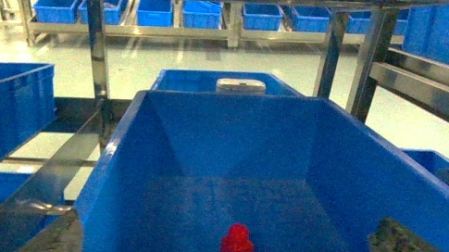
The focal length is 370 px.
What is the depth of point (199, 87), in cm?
111.9
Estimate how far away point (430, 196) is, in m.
0.376
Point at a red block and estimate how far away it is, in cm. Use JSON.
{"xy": [238, 239], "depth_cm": 47.0}
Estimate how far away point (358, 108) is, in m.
1.073
